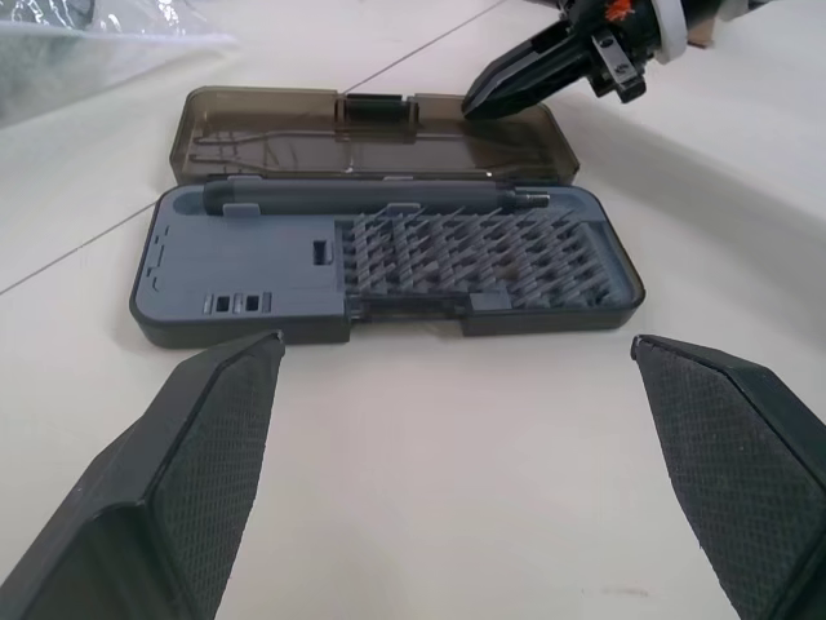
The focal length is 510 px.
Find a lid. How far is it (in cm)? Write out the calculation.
Pixel: (267, 132)
Edge pixels: (177, 134), (563, 136)
Size in the image = √((563 − 177)² + (136 − 134)²) = 386 px
Real size ≈ 21.4 cm
Distance from the camera = focal length × real size / size in the image = 510 × 21.4 / 386 = 28.3 cm
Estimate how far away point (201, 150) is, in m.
0.264
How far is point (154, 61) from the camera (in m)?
0.320
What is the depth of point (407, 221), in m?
0.220
